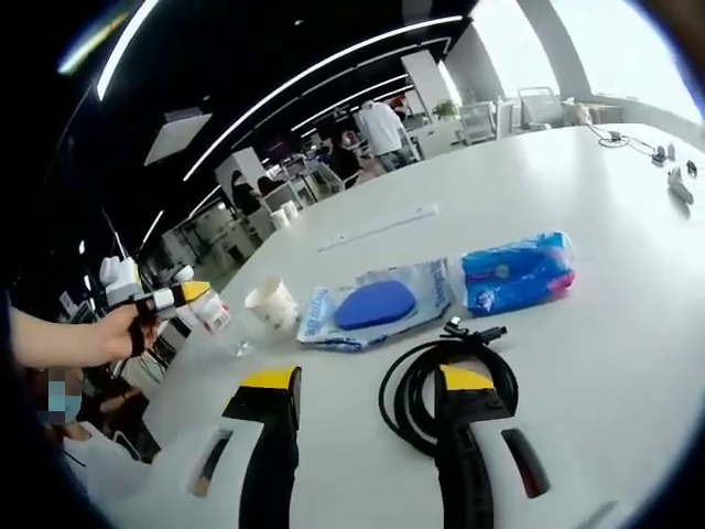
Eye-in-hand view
The spot at pixel column 204, row 158 — depth?
Answer: The camera is 358.7 cm from the spot at pixel column 204, row 158.
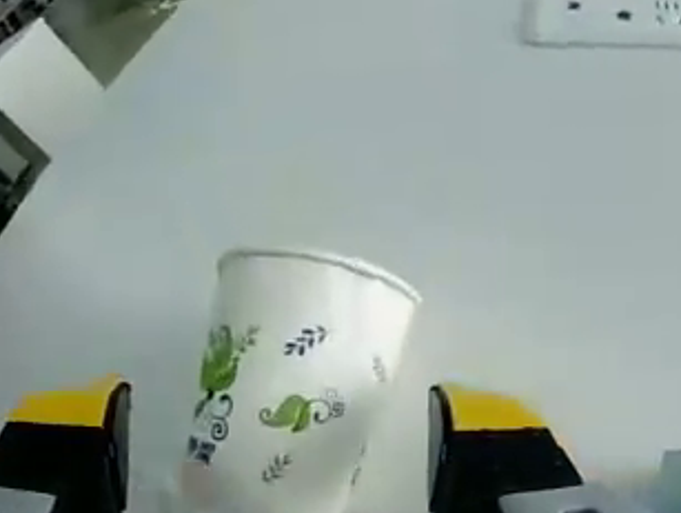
The spot at pixel column 23, row 229 — depth?
Answer: The camera is 37.5 cm from the spot at pixel column 23, row 229.
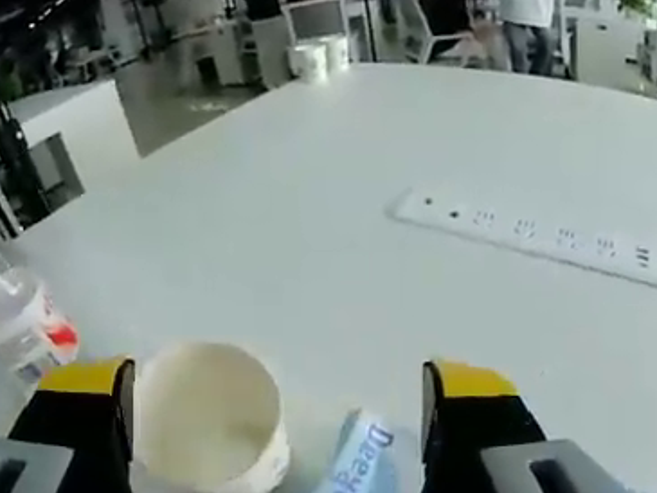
The spot at pixel column 267, row 170 — depth?
Answer: The camera is 48.1 cm from the spot at pixel column 267, row 170.
